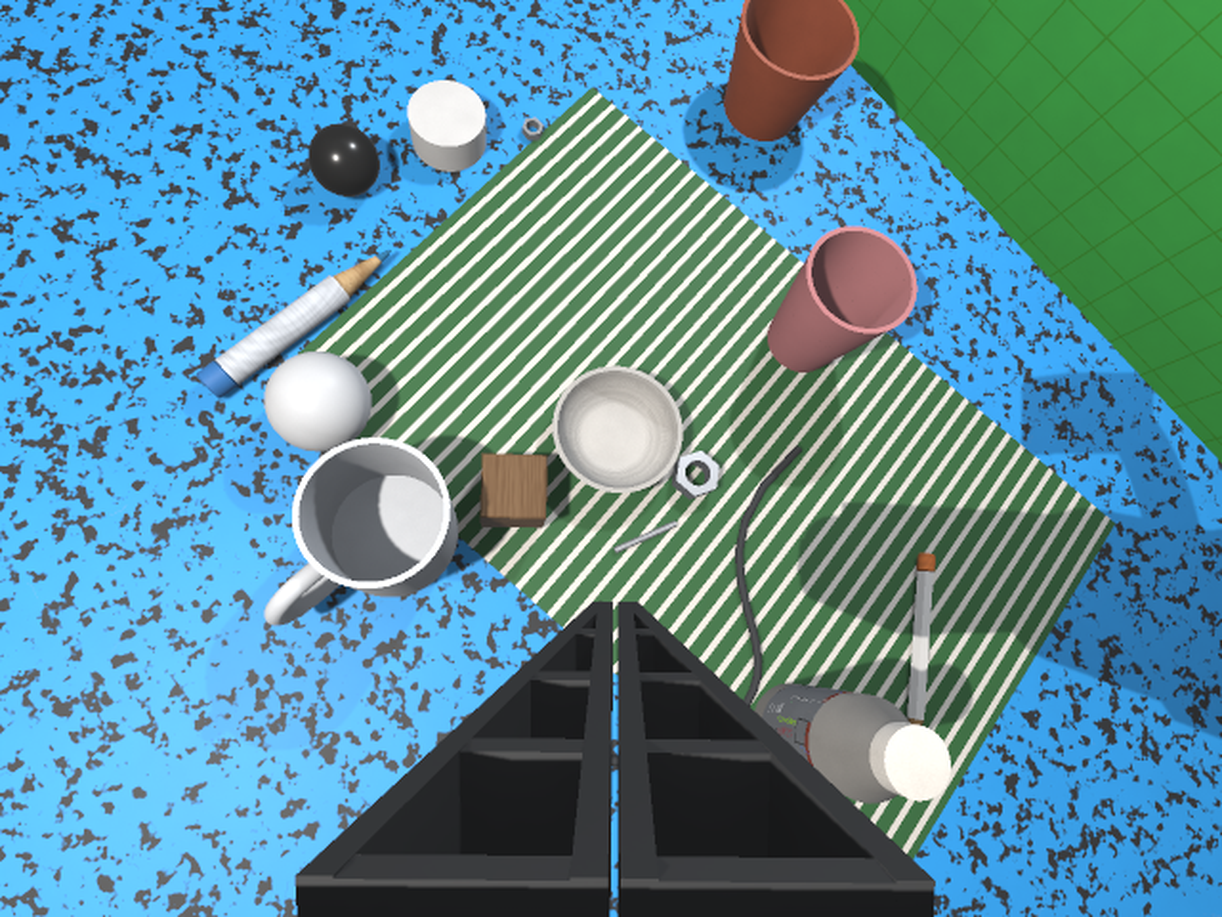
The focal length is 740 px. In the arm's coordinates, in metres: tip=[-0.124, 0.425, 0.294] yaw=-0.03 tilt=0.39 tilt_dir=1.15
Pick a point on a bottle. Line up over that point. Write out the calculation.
Bottle: at (858, 742)
Going straight down, the gripper lands at: (537, 640)
Error right in the picture ≈ 0.138 m
Error up in the picture ≈ -0.044 m
Picture right, in the arm's axes = (cos(yaw), sin(yaw)) = (cos(-0.03), sin(-0.03)) = (1.000, -0.030)
Picture up, in the arm's axes = (-sin(yaw), cos(yaw)) = (0.030, 1.000)
Move = error right * picture right + error up * picture up = 0.138 * (1.000, -0.030) + (-0.044) * (0.030, 1.000) = (0.137, -0.048) m
Goal = tip + move = (-0.124, 0.425) + (0.137, -0.048) = (0.013, 0.377) m
Length of the move = sqrt(0.137^2 + (-0.048)^2) = 0.145 m
Lined up already (within 0.02 m)? 0.145 >= 0.02, so no
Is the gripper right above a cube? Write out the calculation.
Cube: at (512, 490)
Going straight down, the gripper lands at: (537, 640)
Error right in the picture ≈ -0.018 m
Error up in the picture ≈ 0.082 m
Picture right, in the arm's axes = (cos(yaw), sin(yaw)) = (cos(-0.03), sin(-0.03)) = (1.000, -0.030)
Picture up, in the arm's axes = (-sin(yaw), cos(yaw)) = (0.030, 1.000)
Move = error right * picture right + error up * picture up = -0.018 * (1.000, -0.030) + 0.082 * (0.030, 1.000) = (-0.016, 0.083) m
Goal = tip + move = (-0.124, 0.425) + (-0.016, 0.083) = (-0.140, 0.508) m
Length of the move = sqrt((-0.016)^2 + 0.083^2) = 0.085 m
Lined up (within 0.02 m)? 0.085 >= 0.02, so no
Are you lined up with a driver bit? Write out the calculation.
Driver bit: at (646, 537)
Going straight down, the gripper lands at: (537, 640)
Error right in the picture ≈ 0.064 m
Error up in the picture ≈ 0.062 m
Picture right, in the arm's axes = (cos(yaw), sin(yaw)) = (cos(-0.03), sin(-0.03)) = (1.000, -0.030)
Picture up, in the arm's axes = (-sin(yaw), cos(yaw)) = (0.030, 1.000)
Move = error right * picture right + error up * picture up = 0.064 * (1.000, -0.030) + 0.062 * (0.030, 1.000) = (0.066, 0.060) m
Goal = tip + move = (-0.124, 0.425) + (0.066, 0.060) = (-0.058, 0.485) m
Length of the move = sqrt(0.066^2 + 0.060^2) = 0.089 m
Lined up (within 0.02 m)? 0.089 >= 0.02, so no
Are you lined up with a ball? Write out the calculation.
Ball: at (317, 402)
Going straight down, the gripper lands at: (537, 640)
Error right in the picture ≈ -0.124 m
Error up in the picture ≈ 0.122 m
Picture right, in the arm's axes = (cos(yaw), sin(yaw)) = (cos(-0.03), sin(-0.03)) = (1.000, -0.030)
Picture up, in the arm's axes = (-sin(yaw), cos(yaw)) = (0.030, 1.000)
Move = error right * picture right + error up * picture up = -0.124 * (1.000, -0.030) + 0.122 * (0.030, 1.000) = (-0.120, 0.126) m
Goal = tip + move = (-0.124, 0.425) + (-0.120, 0.126) = (-0.244, 0.551) m
Length of the move = sqrt((-0.120)^2 + 0.126^2) = 0.174 m
Lined up (within 0.02 m)? 0.174 >= 0.02, so no
